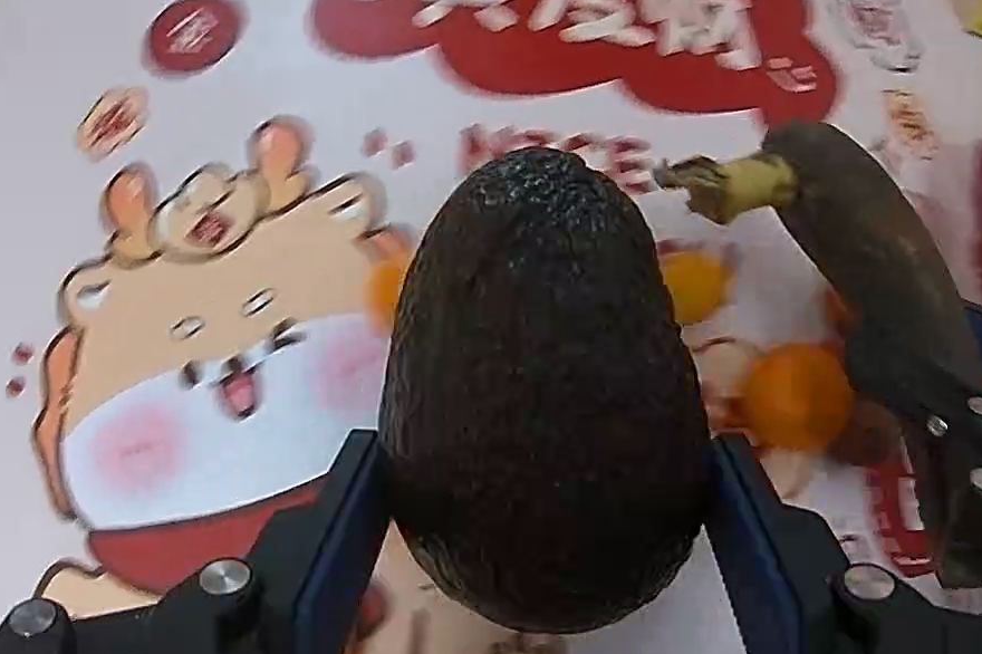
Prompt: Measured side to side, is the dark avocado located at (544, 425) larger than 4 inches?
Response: no

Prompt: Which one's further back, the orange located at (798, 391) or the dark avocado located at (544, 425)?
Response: I think the orange.

